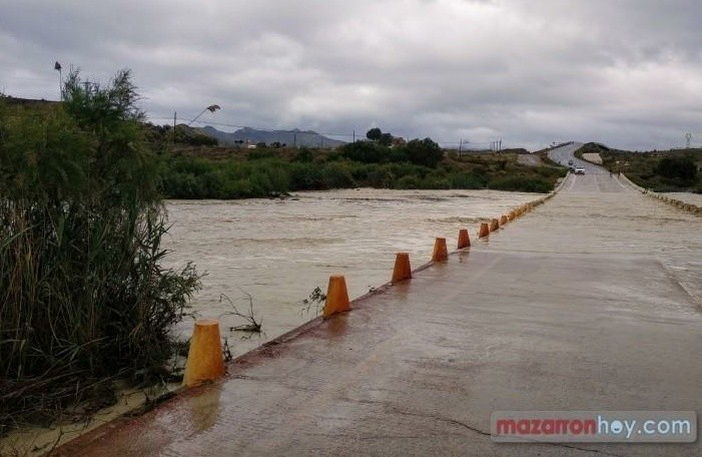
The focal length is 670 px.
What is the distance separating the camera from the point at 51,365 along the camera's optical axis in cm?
481

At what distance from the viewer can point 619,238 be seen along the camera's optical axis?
1797 centimetres

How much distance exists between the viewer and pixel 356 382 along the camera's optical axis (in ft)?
16.7

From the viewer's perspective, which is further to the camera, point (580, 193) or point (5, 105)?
point (580, 193)

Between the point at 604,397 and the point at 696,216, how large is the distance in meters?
27.2

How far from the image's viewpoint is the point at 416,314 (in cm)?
745

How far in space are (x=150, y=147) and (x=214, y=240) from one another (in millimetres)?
11158

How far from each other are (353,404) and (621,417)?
1.79 meters

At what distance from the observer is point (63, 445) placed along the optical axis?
393 cm

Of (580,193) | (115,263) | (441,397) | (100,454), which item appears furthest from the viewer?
(580,193)

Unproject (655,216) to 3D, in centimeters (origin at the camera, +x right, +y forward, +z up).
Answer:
(1281, 2822, 48)

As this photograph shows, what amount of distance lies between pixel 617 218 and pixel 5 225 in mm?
25256

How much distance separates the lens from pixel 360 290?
34.2ft

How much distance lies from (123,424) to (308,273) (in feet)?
25.4

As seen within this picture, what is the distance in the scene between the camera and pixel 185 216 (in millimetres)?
25281

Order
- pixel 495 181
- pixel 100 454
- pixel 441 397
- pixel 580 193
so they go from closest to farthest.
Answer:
pixel 100 454
pixel 441 397
pixel 580 193
pixel 495 181

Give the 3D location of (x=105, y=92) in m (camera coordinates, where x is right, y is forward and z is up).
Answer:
(-2.33, 6.36, 1.29)

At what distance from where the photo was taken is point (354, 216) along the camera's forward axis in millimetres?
26906

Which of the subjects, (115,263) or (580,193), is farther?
(580,193)

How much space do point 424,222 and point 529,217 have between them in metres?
4.33

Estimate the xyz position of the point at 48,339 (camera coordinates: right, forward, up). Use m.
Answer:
(-2.29, 5.07, -0.84)

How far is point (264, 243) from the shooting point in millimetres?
16922

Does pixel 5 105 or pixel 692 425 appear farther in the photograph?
pixel 5 105
